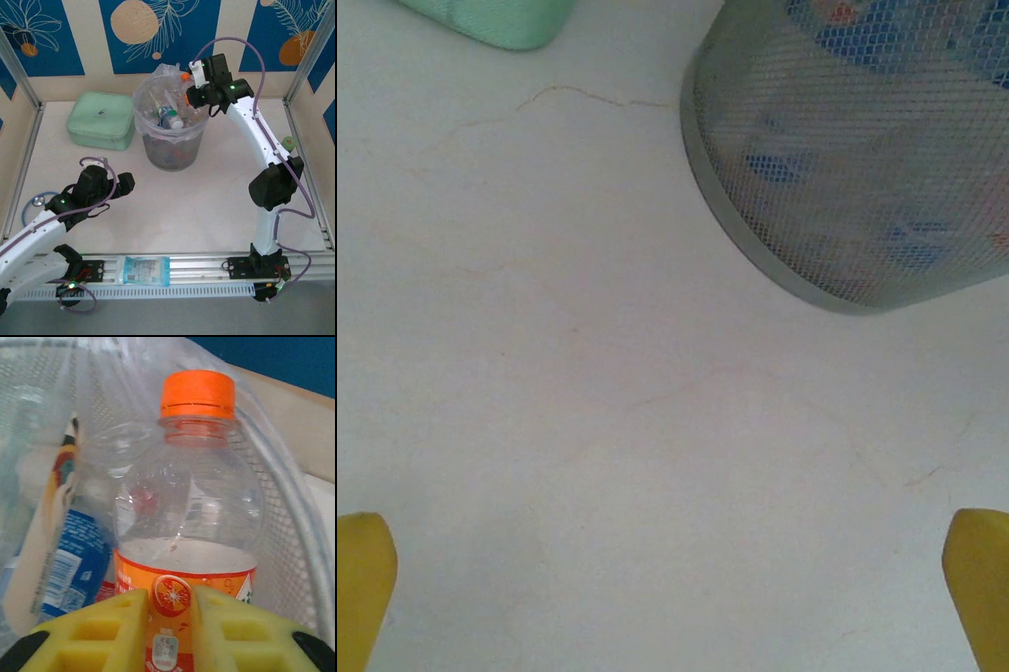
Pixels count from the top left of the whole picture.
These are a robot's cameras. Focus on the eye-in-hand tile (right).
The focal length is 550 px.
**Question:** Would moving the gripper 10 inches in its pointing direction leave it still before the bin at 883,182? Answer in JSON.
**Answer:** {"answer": false}

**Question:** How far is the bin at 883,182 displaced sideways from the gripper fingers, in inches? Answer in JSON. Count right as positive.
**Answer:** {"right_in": 3.6}

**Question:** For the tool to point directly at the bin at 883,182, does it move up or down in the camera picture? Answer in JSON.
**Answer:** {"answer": "up"}

